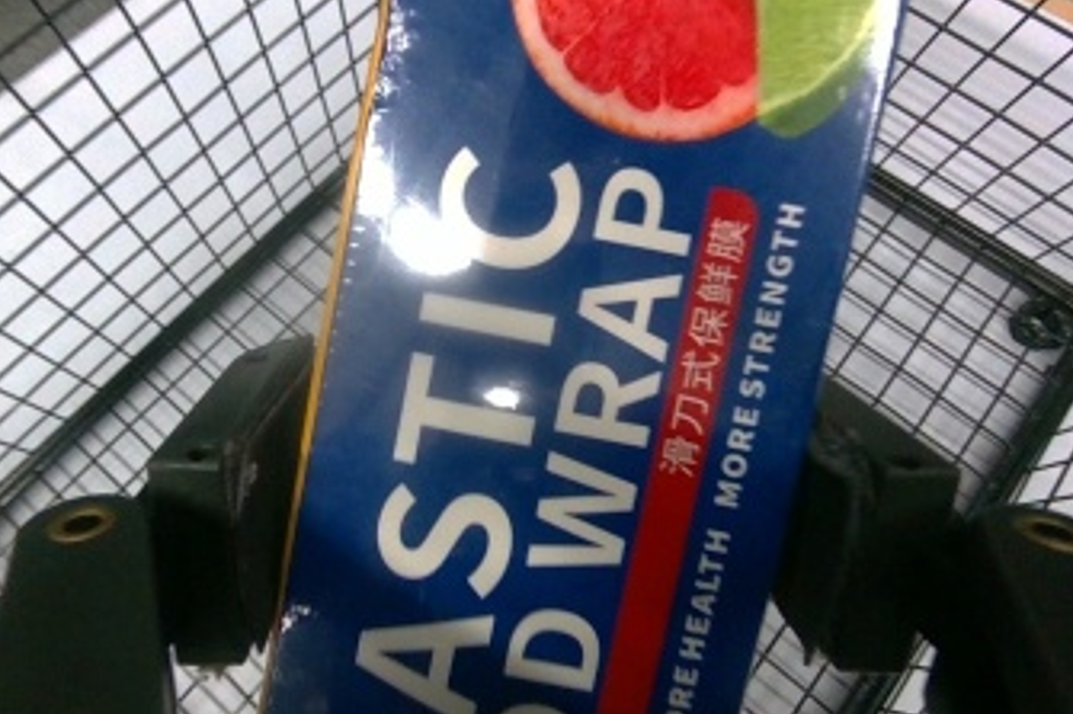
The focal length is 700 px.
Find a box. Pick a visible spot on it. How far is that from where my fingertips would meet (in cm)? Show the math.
Where the fingertips would meet: at (499, 398), depth ~ 11.2 cm
Box: at (603, 193), depth ~ 6.1 cm
Ahead = object depth - fingertip depth = 6.1 - 11.2 = -5.1 cm
Right of the fingertips ~ 0.5 cm
Down from the fingertips ~ -2.1 cm
Total distance = sqrt(ahead**2 + right**2 + down**2) = sqrt((-5.1)**2 + 0.5**2 + (-2.1)**2) = 5.5 cm
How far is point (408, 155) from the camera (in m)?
0.063
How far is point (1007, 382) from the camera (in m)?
0.199
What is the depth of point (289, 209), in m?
0.225
